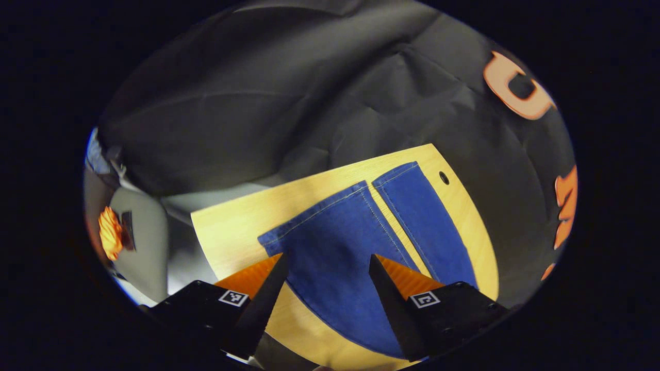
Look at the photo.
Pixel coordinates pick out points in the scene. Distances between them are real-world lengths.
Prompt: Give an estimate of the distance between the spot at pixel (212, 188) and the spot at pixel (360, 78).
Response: Around 39.5 inches

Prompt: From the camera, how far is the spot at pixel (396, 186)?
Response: Around 11.8 inches

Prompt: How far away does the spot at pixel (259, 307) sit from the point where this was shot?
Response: Around 2.5 inches

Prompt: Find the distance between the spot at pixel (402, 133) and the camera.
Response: Around 25.2 inches

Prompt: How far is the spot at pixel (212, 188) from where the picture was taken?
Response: Around 31.8 inches

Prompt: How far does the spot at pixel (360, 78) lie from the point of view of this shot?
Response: Around 19.4 inches

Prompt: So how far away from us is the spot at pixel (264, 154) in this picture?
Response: Around 29.4 inches

